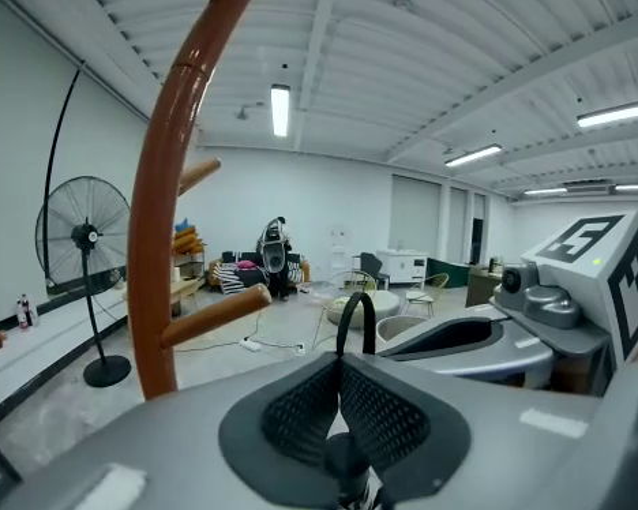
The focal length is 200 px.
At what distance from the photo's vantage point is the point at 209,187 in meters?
3.446

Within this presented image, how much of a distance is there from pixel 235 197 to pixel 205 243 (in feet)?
3.280

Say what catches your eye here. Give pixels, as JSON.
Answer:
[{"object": "umbrella", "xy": [353, 505]}]

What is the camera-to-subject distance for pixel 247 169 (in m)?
3.549

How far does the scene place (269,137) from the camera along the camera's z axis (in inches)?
135.08

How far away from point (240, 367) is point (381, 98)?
315.5 centimetres

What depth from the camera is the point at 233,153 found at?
347.5 centimetres

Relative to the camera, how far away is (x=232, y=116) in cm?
270.9

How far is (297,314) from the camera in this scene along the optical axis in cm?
252.9

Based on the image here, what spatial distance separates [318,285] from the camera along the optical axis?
10.859 ft

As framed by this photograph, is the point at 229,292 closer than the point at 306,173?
Yes

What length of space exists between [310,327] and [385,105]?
9.422 ft

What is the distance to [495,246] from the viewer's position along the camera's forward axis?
4389mm

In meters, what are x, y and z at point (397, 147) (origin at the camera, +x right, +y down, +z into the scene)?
(1.396, -1.962, 3.335)

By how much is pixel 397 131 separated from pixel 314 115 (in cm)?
131.9

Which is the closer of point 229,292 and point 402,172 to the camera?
point 229,292

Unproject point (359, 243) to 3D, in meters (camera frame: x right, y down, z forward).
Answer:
(0.801, -0.234, 4.035)

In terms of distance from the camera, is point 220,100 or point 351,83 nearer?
point 351,83
